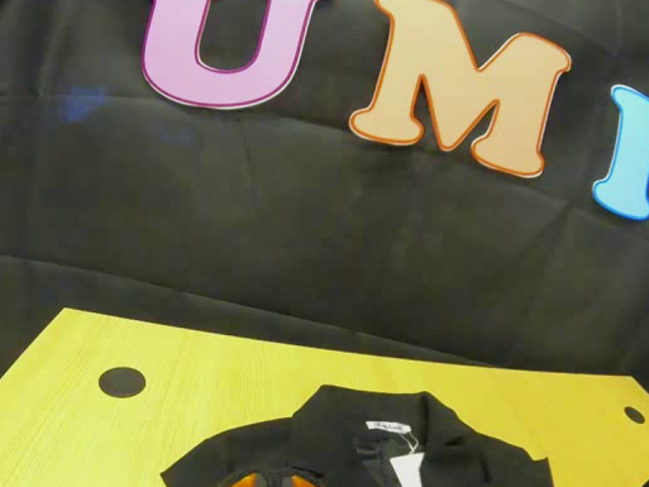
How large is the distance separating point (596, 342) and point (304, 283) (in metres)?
0.622

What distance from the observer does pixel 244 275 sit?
64.0 centimetres

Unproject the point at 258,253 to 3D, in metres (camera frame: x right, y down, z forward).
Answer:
(-0.104, 0.017, 0.629)

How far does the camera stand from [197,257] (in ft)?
2.045

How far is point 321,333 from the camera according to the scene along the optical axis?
0.678 meters

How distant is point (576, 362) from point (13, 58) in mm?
1281

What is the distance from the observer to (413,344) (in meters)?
0.688

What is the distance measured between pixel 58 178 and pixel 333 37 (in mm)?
503

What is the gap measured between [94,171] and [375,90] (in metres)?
0.455

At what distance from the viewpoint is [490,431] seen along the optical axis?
41.2cm

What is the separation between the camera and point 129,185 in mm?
578

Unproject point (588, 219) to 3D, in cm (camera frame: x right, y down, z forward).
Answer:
(48.1, -7.0, 61.6)

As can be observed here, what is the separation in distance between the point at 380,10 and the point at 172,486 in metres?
0.706

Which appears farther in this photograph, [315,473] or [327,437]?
[327,437]

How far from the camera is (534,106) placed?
551mm

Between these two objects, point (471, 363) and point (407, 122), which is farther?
point (471, 363)

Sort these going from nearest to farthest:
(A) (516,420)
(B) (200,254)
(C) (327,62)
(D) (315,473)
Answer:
1. (D) (315,473)
2. (A) (516,420)
3. (C) (327,62)
4. (B) (200,254)

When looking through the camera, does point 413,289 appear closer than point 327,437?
No

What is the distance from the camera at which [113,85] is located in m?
0.532

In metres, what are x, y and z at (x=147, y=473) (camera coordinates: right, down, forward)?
(-0.144, 0.212, 0.254)

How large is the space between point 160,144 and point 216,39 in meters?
0.209

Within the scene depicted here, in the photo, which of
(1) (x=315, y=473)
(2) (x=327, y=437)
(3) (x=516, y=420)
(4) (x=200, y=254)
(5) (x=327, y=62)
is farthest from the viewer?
(4) (x=200, y=254)

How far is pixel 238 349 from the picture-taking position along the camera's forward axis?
477 mm
